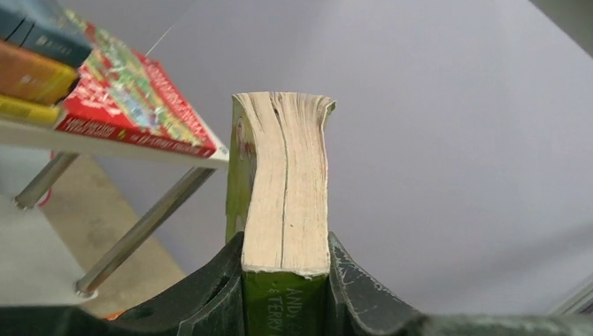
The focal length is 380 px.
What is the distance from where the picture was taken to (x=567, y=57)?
71.8cm

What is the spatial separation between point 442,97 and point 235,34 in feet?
1.582

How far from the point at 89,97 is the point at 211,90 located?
0.647 metres

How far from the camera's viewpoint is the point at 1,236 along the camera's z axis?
49.8cm

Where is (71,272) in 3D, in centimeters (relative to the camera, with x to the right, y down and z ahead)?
(-31.7, 14.7, 53.9)

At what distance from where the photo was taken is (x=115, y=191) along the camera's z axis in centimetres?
90.2

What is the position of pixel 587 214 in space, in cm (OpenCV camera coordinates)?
(55.4, 8.7, 69.7)

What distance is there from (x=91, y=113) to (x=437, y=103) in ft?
2.222

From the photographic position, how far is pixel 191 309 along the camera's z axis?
7.4 cm

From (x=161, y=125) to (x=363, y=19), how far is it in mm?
612

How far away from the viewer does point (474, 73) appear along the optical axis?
0.757 metres

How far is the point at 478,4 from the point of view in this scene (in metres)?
0.762

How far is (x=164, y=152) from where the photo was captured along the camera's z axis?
34.7 cm

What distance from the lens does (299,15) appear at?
33.45 inches

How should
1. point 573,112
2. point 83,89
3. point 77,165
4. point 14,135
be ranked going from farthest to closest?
point 77,165, point 573,112, point 83,89, point 14,135

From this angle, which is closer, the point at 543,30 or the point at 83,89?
the point at 83,89

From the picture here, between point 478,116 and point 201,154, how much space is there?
59.0cm

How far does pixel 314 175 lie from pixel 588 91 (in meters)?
0.814

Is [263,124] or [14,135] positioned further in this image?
[14,135]

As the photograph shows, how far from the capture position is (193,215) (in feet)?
2.926

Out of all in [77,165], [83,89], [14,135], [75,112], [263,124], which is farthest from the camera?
[77,165]

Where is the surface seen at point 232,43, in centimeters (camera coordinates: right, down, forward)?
(-14.7, -28.5, 88.7)

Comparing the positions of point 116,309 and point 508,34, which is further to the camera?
point 508,34
